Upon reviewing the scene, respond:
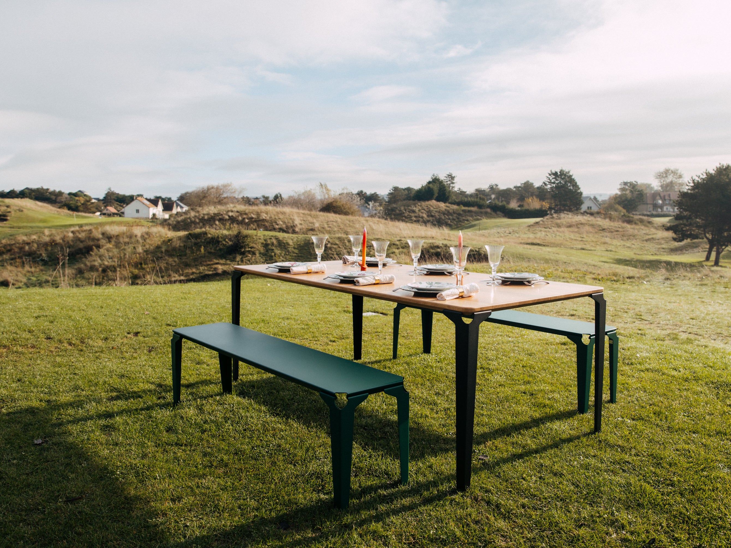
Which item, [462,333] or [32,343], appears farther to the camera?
[32,343]

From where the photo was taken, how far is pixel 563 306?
8.48m

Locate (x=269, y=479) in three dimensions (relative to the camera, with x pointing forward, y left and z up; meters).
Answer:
(2.68, 0.55, -1.17)

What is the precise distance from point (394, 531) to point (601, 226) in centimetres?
3822

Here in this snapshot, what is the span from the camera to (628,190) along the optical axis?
66529mm

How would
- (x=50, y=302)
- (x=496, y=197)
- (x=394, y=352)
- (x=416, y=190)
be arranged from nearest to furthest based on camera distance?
1. (x=394, y=352)
2. (x=50, y=302)
3. (x=416, y=190)
4. (x=496, y=197)

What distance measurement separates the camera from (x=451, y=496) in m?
2.51

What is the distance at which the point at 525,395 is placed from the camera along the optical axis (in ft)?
13.0

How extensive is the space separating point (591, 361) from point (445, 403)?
1.15 metres

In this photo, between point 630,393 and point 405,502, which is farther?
point 630,393

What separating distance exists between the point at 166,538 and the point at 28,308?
6233 mm

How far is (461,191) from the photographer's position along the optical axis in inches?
2130

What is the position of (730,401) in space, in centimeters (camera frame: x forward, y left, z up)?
(375, -294, -102)

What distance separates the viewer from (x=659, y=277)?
13.8 m

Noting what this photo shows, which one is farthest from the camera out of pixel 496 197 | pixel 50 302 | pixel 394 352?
pixel 496 197

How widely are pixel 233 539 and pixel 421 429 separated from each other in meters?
1.51

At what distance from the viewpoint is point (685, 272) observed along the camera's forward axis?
17028 mm

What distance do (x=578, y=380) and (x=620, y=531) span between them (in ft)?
4.74

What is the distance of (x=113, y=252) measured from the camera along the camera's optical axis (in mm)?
16048

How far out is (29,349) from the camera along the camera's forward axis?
5.23 metres

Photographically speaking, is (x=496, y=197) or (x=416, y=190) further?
(x=496, y=197)

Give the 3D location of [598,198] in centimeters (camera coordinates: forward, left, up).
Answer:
(7528, -3756, 1219)

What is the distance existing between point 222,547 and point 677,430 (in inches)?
119
